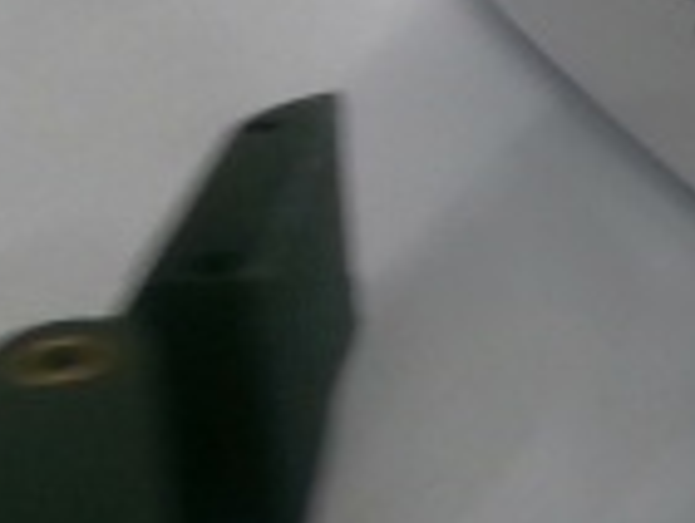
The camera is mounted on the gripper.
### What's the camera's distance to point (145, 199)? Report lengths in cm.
approximately 13.2cm

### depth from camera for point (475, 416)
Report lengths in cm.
approximately 12.4cm

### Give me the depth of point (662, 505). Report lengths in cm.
approximately 12.1cm

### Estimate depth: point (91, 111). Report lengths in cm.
approximately 13.6cm

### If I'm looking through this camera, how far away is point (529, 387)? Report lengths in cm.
approximately 12.6cm

